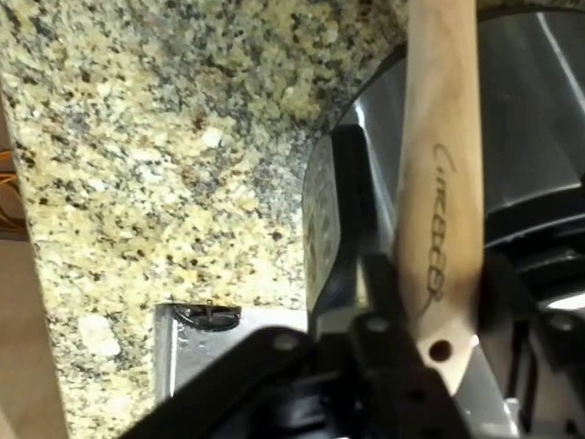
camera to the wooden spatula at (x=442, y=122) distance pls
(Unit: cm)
Looks like 16.3 cm.
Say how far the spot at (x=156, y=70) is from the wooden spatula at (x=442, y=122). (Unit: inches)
10.9 in
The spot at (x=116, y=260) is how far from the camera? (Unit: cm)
Its depth is about 52.2 cm.
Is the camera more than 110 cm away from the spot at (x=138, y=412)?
no
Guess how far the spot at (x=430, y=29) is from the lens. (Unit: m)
The depth is 0.168 m.
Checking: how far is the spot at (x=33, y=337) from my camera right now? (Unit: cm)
Estimated at 137.4 cm.
